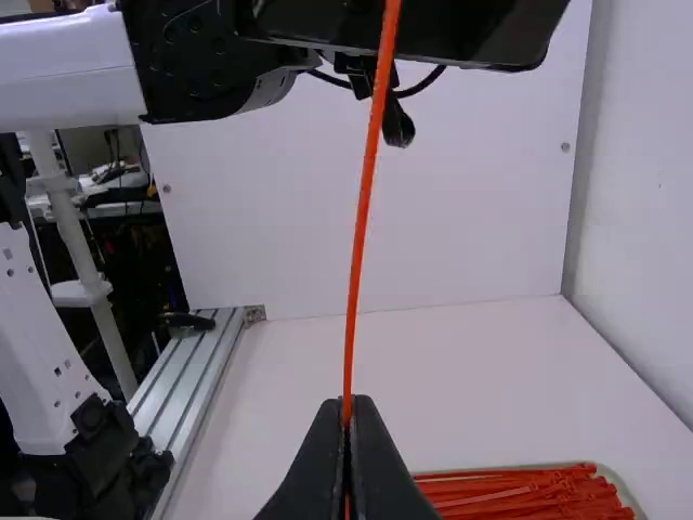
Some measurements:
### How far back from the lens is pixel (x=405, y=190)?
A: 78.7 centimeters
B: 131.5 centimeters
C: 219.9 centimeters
A: 78.7 centimeters

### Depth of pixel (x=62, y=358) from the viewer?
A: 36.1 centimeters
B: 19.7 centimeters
A: 36.1 centimeters

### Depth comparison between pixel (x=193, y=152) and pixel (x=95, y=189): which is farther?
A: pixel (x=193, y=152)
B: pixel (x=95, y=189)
B: pixel (x=95, y=189)

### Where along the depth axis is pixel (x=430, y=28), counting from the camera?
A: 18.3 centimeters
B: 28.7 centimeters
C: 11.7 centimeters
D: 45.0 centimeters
C: 11.7 centimeters

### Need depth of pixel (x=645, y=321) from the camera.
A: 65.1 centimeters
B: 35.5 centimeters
A: 65.1 centimeters

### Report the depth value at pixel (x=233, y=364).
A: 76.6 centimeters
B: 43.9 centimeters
A: 76.6 centimeters

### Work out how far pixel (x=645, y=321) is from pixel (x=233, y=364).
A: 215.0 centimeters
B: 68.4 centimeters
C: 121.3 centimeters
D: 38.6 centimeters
B: 68.4 centimeters

